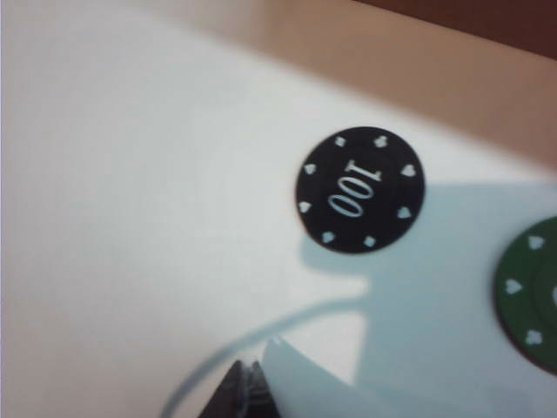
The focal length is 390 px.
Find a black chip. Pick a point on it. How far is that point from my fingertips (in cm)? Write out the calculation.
Where the fingertips would meet: at (246, 362), depth ~ 9.6 cm
Black chip: at (360, 187), depth ~ 11.8 cm
Ahead = object depth - fingertip depth = 11.8 - 9.6 = 2.2 cm
Right of the fingertips ~ 3.2 cm
Down from the fingertips ~ -4.3 cm
Straight-line distance = sqrt(ahead**2 + right**2 + down**2) = sqrt(2.2**2 + 3.2**2 + (-4.3)**2) = 5.8 cm
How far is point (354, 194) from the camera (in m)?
0.118
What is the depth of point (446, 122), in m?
0.113
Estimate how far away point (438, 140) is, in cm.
11.3
